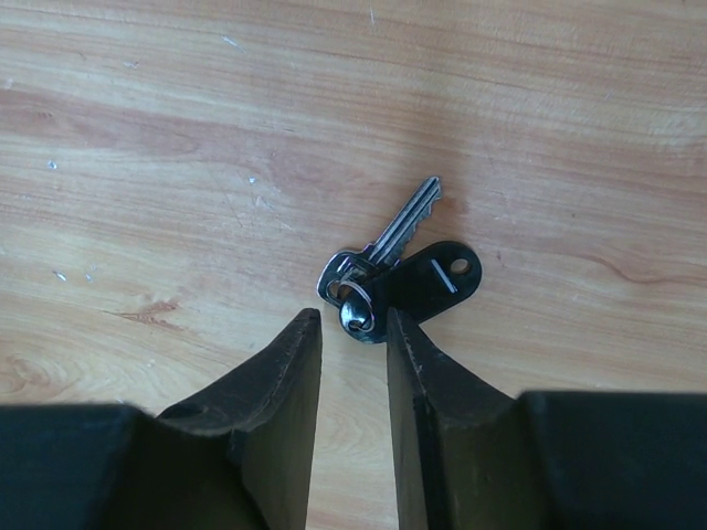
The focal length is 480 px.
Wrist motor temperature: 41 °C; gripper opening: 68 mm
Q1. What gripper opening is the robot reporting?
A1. The reported gripper opening is 68 mm.

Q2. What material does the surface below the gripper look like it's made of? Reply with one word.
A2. Wood

Q3. Is it pixel (277, 441) or the point seen at (400, 247) that's closer to the camera?
A3. pixel (277, 441)

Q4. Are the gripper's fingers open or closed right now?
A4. The gripper's fingers are open, with a gap between them.

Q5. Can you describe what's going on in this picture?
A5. A silver metal key and a dark tag joined by a small ring lie on a light, wood-grained surface. Two dark gripper fingers reach in from the bottom of the view, with their tips close to the ring. A few small scratches or specks show on the surface around them.

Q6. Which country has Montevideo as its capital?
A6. Montevideo is the capital of Uruguay.

